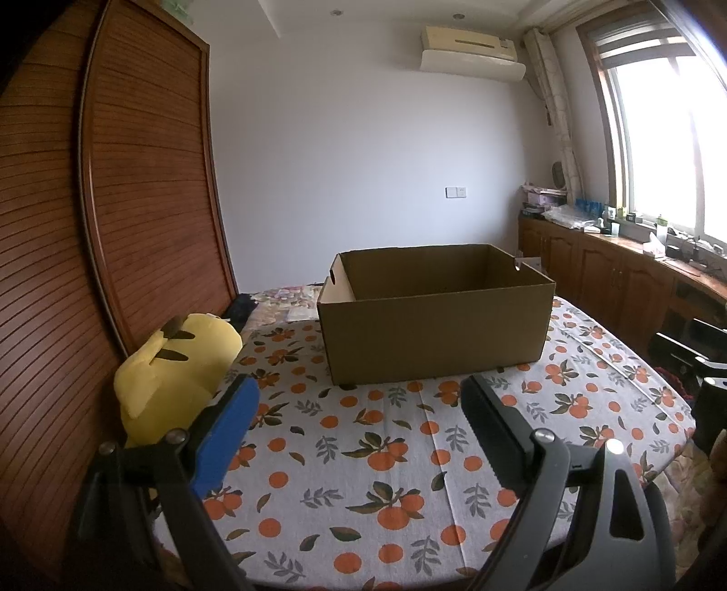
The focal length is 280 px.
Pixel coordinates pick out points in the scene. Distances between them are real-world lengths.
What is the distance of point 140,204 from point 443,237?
2.046 meters

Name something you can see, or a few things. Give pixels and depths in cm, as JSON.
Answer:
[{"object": "wooden slatted wardrobe", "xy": [136, 205], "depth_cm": 57.7}, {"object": "yellow plush toy", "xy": [177, 364], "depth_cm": 51.6}, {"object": "open brown cardboard box", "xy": [436, 323], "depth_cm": 31.8}, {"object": "orange-print cloth", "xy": [364, 459], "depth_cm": 24.8}]

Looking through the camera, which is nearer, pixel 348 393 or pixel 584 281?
pixel 348 393

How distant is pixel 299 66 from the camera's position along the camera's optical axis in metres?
1.555

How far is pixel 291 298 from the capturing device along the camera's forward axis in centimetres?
130.2

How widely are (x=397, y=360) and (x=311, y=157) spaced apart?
1.966 meters

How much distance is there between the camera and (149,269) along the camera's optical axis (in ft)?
2.133

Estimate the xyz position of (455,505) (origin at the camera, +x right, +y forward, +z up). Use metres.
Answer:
(0.082, 0.185, -0.177)

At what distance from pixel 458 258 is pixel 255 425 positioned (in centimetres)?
45.3

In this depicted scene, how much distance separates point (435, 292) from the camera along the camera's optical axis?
547 mm

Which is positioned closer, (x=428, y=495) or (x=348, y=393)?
(x=428, y=495)

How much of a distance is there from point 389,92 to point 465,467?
7.472 feet

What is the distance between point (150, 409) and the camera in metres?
0.394

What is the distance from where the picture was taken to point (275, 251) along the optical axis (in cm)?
215.6

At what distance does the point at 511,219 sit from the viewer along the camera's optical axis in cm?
206.9

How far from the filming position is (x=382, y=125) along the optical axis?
5.870ft

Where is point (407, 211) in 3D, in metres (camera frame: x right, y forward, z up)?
(0.361, 2.059, 0.701)

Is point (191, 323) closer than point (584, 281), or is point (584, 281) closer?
point (191, 323)
